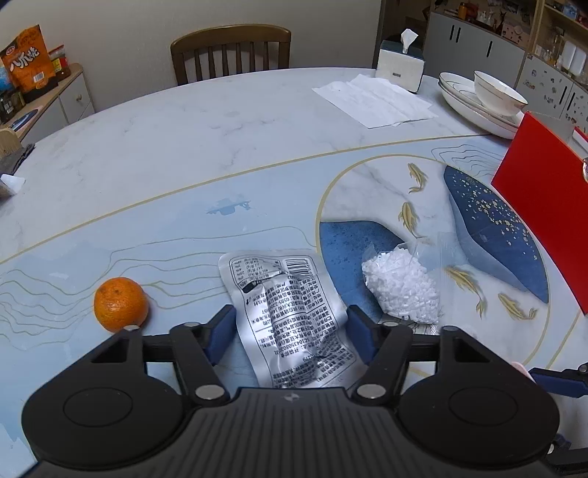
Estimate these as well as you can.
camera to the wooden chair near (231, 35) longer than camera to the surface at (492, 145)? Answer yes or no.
yes

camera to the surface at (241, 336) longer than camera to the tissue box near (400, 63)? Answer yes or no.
no

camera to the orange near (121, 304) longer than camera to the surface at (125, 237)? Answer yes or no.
no

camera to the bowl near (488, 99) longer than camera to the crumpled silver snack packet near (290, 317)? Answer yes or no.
yes

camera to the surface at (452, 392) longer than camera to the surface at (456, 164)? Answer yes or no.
no

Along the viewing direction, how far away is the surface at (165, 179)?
I'd estimate 24.9 centimeters.

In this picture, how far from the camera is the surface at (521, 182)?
22.6 centimeters from the camera.

